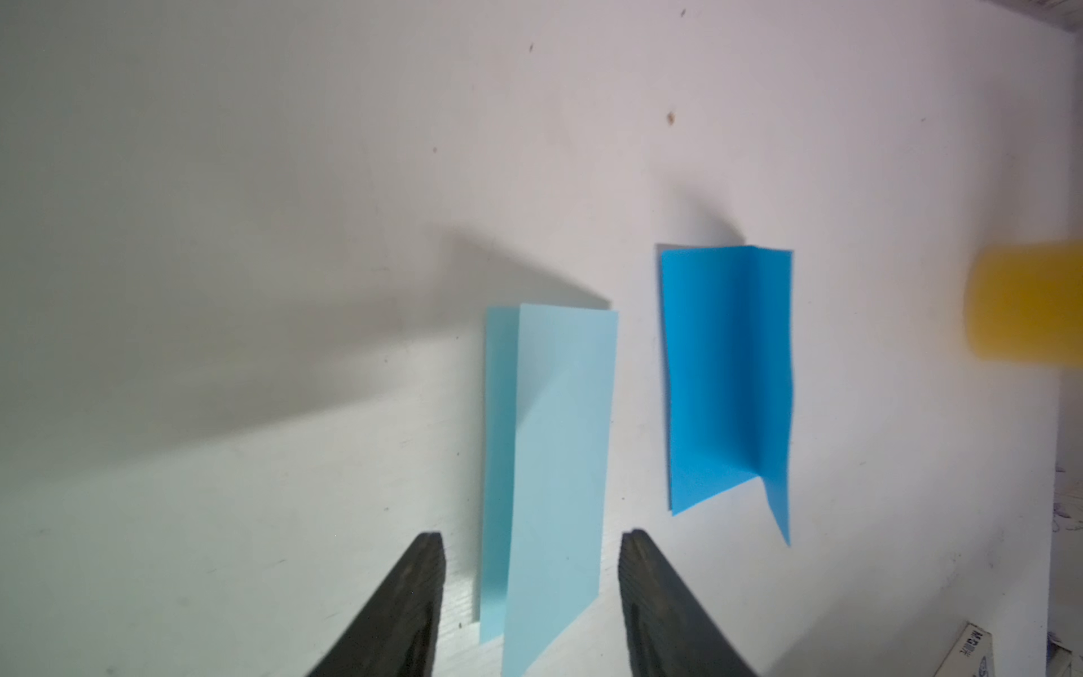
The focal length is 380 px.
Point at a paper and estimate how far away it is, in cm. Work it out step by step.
Position in the image: (723, 288)
Edge pixels: (726, 248), (728, 488)
Size in pixels = √((728 − 726)² + (488 − 248)²) = 240 px
True size ≈ 11.6 cm
Depth = focal length × true size ÷ size in pixels = 380 × 11.6 ÷ 240 = 18.4 cm
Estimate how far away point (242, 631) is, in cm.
11.5
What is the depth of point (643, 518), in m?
0.18
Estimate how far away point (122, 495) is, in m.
0.10
